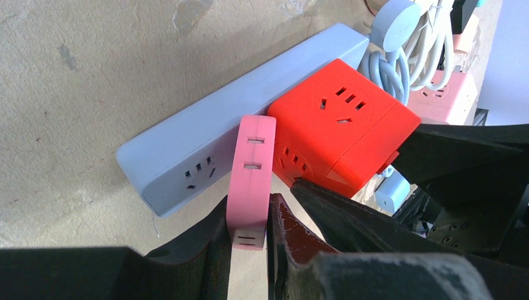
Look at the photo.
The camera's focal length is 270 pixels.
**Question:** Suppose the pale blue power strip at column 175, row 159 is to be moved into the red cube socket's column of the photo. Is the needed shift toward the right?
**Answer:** yes

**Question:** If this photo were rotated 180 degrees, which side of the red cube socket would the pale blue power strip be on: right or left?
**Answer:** right

